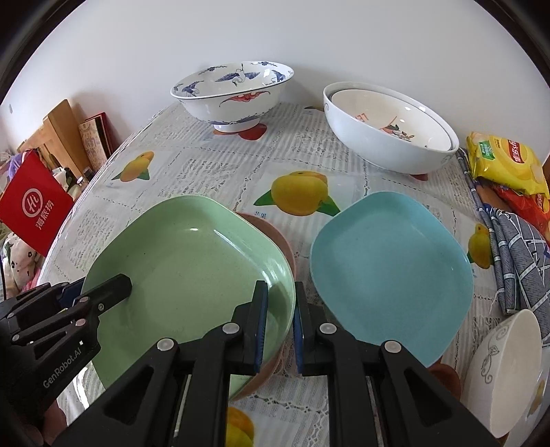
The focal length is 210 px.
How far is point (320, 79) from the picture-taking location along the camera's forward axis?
30.0cm

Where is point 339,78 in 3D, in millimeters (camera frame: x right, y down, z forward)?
(105, -275, 289)

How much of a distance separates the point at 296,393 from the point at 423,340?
0.356ft

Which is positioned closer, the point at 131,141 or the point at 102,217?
the point at 102,217

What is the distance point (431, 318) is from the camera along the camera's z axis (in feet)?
0.455

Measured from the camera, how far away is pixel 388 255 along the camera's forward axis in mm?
173

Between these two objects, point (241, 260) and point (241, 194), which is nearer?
point (241, 260)

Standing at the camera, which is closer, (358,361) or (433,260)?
(358,361)

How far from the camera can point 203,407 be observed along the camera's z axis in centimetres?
4.0

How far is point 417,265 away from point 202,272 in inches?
7.38

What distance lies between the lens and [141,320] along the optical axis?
0.427 ft

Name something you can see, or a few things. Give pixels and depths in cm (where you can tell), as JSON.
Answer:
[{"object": "small white bowl", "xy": [505, 364]}, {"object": "pink plate", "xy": [278, 240]}, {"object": "crane-patterned bowl", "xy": [234, 93], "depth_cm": 19.2}, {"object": "green square plate", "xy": [186, 268], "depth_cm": 15.1}, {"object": "red bag", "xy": [34, 206]}, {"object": "blue square plate", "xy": [392, 271], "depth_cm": 16.6}]

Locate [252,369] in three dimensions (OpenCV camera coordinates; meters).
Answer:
(-0.010, 0.048, 0.064)

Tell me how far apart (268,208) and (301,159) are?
0.282ft

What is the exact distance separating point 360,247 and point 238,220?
0.106 metres

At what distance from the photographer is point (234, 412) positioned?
11.3cm

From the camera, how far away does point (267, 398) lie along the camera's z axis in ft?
0.394

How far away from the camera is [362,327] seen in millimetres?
143
